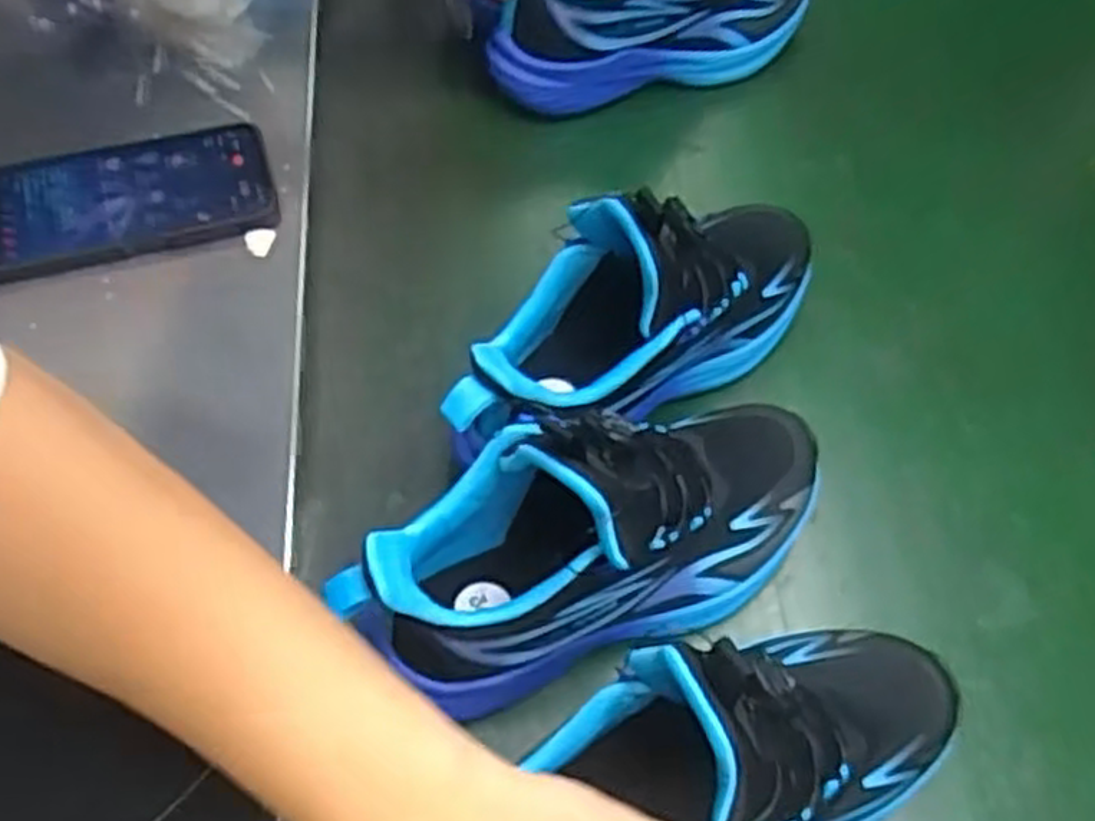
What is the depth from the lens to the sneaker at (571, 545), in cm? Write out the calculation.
Opposite edges: (341, 619), (812, 432)
Actual span across the view ~ 22.4 cm
Span in the image = sqrt((812 - 341)**2 + (619 - 432)**2) = 507 px
Focal length ~ 1020 px
Depth = focal length * actual span / span in the image = 1020 * 22.4 / 507 = 45.1 cm
